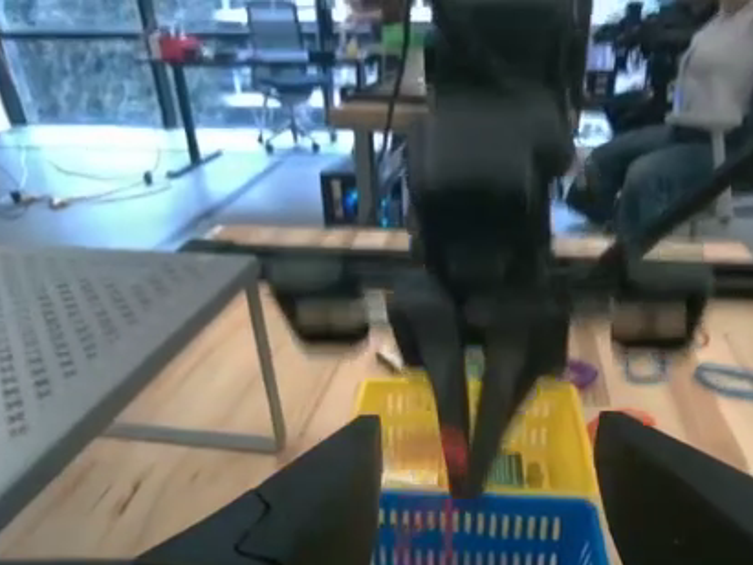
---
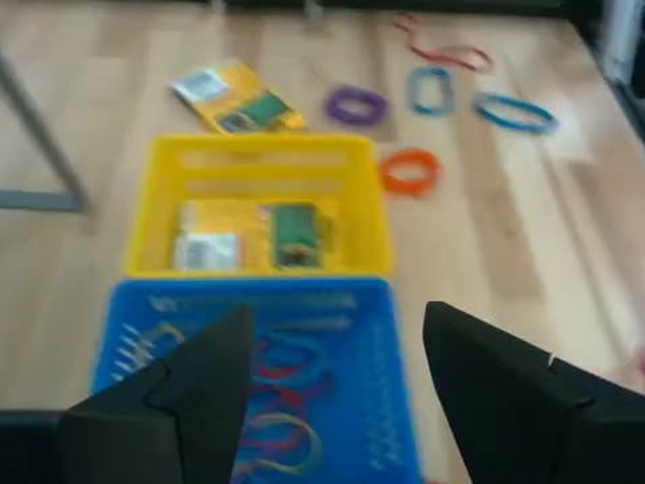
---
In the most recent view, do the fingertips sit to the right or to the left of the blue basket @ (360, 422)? left
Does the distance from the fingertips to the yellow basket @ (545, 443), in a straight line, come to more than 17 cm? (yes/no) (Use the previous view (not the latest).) Yes.
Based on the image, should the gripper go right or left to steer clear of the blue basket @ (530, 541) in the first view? left
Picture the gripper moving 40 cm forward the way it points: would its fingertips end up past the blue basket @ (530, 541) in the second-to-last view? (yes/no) Yes.
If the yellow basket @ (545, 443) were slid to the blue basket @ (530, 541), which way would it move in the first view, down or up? down
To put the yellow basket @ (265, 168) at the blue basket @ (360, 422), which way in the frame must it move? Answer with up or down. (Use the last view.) down
